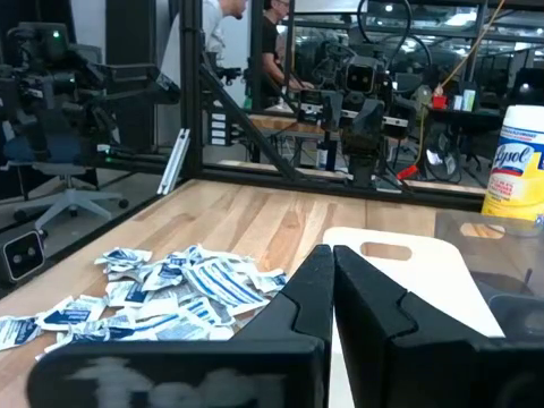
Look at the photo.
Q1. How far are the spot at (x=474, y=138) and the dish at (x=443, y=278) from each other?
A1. around 4.32m

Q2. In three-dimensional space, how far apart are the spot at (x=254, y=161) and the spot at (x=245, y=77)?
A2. around 1.62m

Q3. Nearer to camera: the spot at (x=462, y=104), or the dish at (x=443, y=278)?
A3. the dish at (x=443, y=278)

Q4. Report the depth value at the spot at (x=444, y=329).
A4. around 0.06m

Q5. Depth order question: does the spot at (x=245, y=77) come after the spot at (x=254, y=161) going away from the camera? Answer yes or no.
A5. yes

